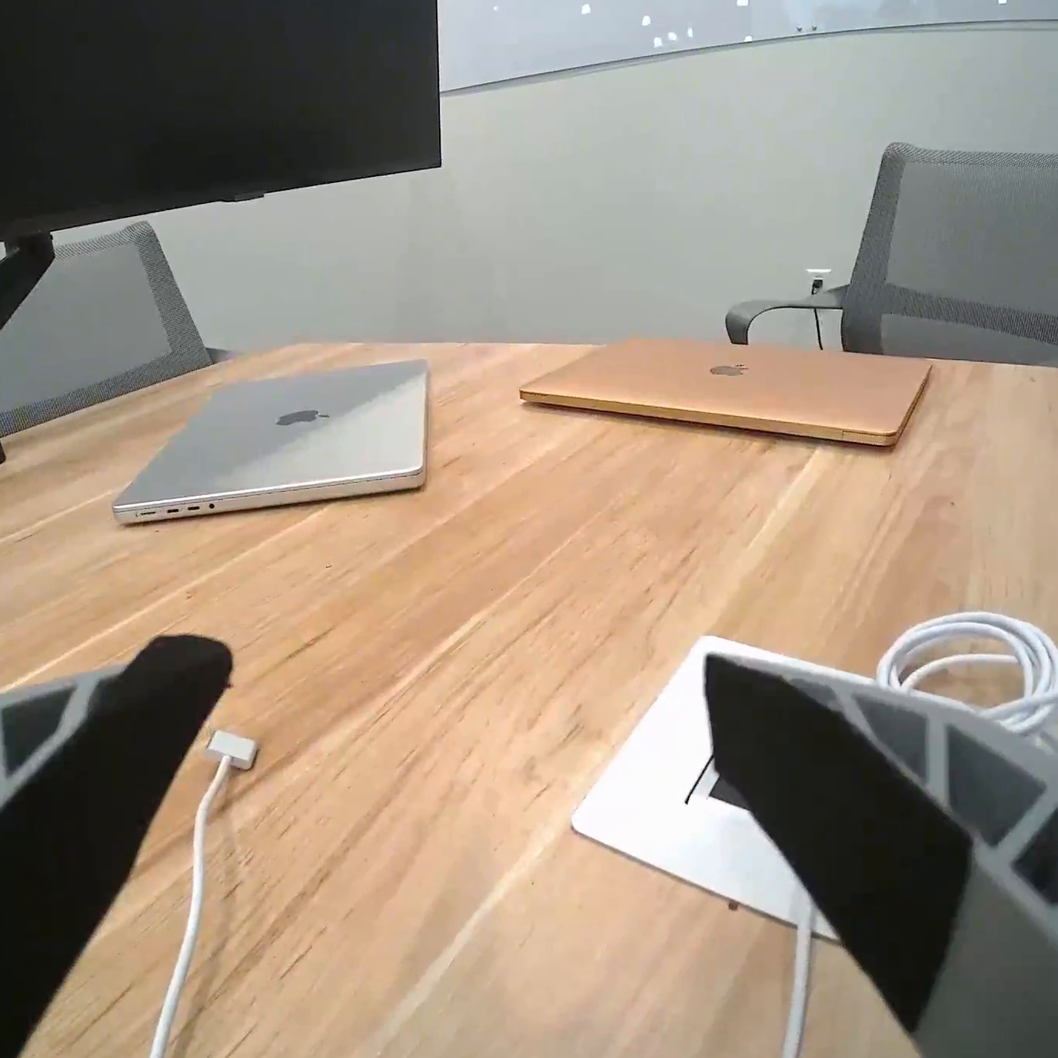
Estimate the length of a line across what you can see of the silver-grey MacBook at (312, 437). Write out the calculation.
True span ≈ 22.2 cm
Edge pixels: (155, 458), (426, 422)
Span in the image = √((426 - 155)² + (458 - 422)²) = 273 px
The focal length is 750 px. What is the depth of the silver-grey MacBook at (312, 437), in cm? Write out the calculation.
Depth = focal length × true span / span in the image = 750 × 22.2 / 273 = 61.0 cm
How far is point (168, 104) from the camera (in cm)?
71.2
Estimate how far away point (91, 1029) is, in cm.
18.5
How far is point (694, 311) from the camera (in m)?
2.493
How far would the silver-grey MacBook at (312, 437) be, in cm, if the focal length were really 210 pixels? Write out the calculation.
Depth = focal length × true span / span in the image = 210 × 22.2 / 273 = 17.1 cm
